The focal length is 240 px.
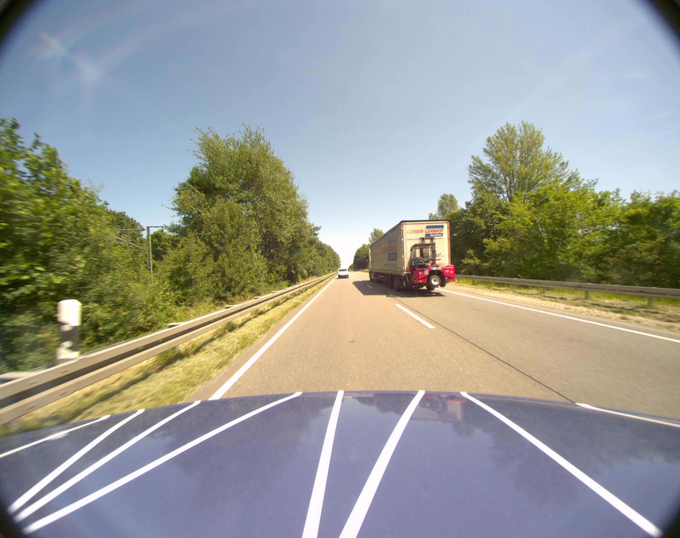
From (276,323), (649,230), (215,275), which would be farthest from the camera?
(649,230)

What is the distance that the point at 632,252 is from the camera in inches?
476

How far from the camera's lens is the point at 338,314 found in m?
8.76

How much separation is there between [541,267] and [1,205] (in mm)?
21923

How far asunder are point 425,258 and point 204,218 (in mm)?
13466

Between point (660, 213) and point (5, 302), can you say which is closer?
point (5, 302)

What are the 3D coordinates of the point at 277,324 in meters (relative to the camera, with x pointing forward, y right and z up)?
(7.57, -2.01, -1.65)

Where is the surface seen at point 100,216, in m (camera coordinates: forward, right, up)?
(5.37, -5.41, 1.25)

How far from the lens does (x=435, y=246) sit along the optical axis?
10.6m

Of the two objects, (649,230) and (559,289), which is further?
(649,230)

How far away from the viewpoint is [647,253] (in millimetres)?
11524

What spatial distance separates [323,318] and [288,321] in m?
1.20

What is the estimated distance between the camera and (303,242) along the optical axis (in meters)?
28.0

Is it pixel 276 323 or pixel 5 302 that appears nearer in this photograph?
pixel 5 302

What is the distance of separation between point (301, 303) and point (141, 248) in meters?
6.72

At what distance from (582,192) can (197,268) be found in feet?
70.3

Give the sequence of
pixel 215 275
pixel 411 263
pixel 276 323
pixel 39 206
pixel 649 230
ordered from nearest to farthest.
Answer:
pixel 39 206 < pixel 276 323 < pixel 411 263 < pixel 215 275 < pixel 649 230

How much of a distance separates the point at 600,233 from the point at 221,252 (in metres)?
24.5

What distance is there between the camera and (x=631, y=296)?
8.15m

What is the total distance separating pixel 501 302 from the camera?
10.4m

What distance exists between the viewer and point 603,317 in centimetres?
771

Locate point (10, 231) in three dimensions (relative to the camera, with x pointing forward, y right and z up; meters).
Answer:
(3.68, -5.10, 0.63)

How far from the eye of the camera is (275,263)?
71.3 feet
